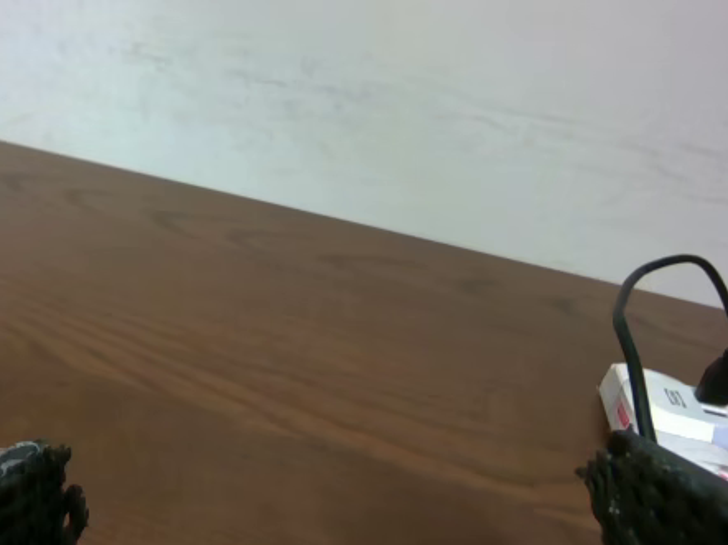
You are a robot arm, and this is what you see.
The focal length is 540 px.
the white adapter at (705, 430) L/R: Right
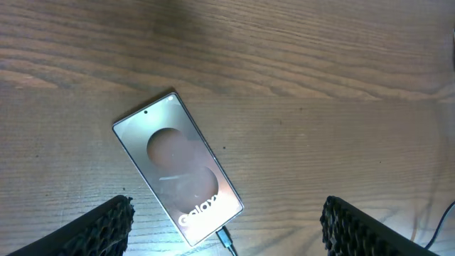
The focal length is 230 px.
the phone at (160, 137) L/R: Left
